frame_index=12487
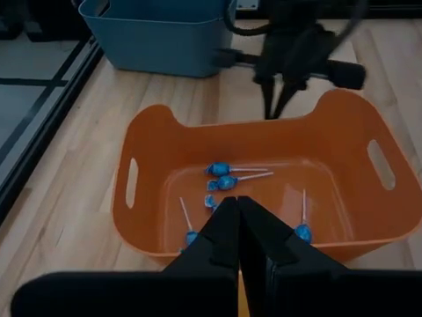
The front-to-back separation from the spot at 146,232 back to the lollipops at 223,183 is 5.6 cm.
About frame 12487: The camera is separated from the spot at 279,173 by 39.6 cm.
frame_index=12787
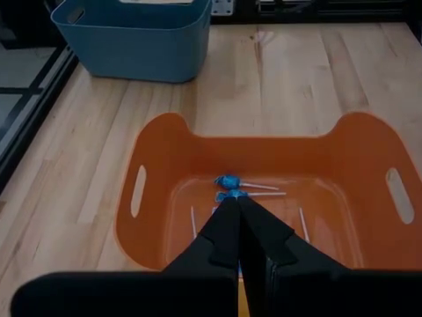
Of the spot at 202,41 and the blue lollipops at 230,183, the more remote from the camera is the spot at 202,41.
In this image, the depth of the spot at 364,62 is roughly 56.4 cm.
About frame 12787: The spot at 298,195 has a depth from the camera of 38.9 cm.
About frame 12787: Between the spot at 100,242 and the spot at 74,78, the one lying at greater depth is the spot at 74,78.
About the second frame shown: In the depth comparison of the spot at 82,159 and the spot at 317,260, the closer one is the spot at 317,260.
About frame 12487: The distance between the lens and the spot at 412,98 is 48.0 cm.
